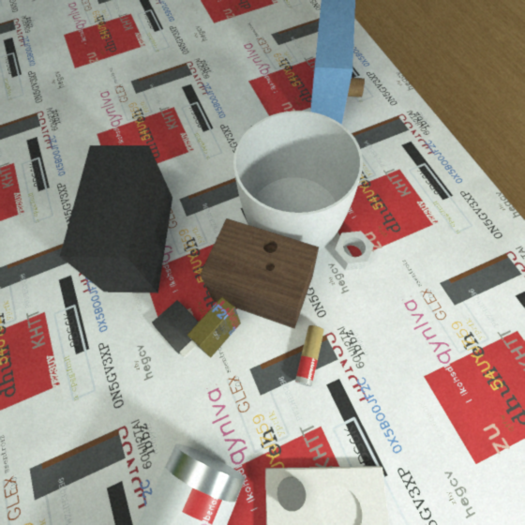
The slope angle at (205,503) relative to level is 25 deg.
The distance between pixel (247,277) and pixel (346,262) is 105mm.
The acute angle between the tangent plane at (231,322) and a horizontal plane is 90 deg.
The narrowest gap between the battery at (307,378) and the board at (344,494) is 61mm.
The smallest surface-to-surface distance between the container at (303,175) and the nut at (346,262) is 4mm.
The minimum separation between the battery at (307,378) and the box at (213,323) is 60mm.
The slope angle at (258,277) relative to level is 0 deg.
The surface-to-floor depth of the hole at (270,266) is 6mm.
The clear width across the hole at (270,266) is 7mm.
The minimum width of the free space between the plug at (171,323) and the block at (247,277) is 23mm.
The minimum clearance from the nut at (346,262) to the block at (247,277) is 28mm.
